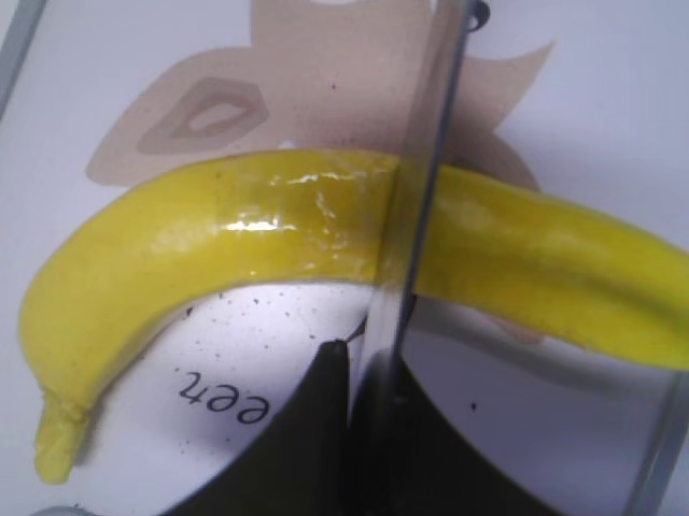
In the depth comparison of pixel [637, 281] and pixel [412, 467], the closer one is pixel [412, 467].
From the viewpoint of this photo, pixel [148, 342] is 151 mm away.
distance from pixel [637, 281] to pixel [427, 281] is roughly 45 mm
